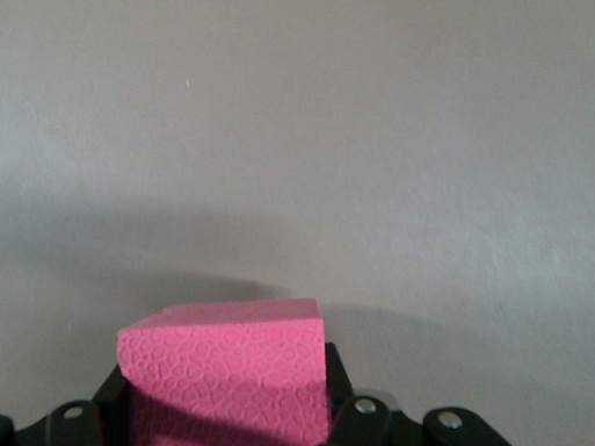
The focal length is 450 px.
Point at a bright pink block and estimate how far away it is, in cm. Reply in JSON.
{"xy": [227, 378], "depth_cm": 12.4}
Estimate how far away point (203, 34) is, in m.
0.24
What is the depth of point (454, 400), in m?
0.22
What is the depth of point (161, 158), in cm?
23.8
